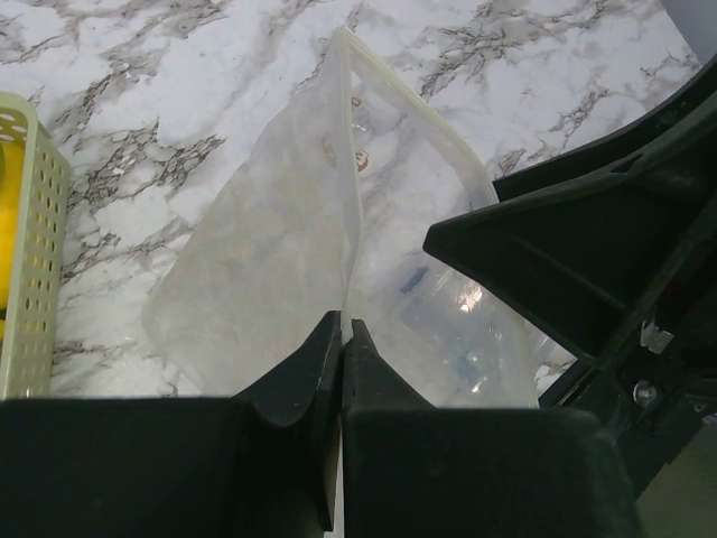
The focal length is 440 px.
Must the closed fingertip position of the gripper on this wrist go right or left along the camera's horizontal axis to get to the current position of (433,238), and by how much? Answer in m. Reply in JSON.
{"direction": "right", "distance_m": 0.036}

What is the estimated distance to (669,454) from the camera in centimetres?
46.3

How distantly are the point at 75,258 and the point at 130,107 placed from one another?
0.137 m

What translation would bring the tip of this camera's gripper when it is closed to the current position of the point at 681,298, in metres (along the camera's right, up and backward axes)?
(0.121, 0.010, -0.006)

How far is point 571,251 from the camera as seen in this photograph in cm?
14.7

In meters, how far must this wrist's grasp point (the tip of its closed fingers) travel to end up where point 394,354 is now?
0.264

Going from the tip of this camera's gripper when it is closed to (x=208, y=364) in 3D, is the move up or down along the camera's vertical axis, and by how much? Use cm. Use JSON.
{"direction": "down", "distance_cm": 5.6}

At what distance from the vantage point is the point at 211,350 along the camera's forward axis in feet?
1.197

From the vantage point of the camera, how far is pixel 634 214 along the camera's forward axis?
0.432ft

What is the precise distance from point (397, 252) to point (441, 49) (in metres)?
0.225

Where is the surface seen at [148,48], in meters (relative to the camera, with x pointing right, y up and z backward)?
(-0.188, 0.199, -0.382)

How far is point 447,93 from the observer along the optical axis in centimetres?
45.3

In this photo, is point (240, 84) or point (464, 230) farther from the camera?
point (240, 84)

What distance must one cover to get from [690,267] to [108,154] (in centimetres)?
40.2

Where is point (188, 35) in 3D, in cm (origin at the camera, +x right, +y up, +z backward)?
(-15.6, 21.6, -39.3)

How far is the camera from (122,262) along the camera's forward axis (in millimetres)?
357

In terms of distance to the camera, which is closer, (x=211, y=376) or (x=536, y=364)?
(x=211, y=376)

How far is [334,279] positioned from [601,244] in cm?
28.0

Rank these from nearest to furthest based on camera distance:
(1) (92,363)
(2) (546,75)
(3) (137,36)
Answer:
(1) (92,363) < (3) (137,36) < (2) (546,75)

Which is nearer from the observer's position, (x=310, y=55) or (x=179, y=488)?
(x=179, y=488)

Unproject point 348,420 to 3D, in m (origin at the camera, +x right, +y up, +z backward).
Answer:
(-0.001, -0.012, -0.035)

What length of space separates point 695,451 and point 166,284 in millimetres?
566

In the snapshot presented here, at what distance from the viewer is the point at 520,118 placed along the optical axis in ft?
1.547

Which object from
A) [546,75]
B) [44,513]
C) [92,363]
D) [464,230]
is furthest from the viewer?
[546,75]

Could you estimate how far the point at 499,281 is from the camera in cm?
16.9

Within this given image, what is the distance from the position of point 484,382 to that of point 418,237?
0.153 meters

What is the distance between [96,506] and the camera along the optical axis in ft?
0.097
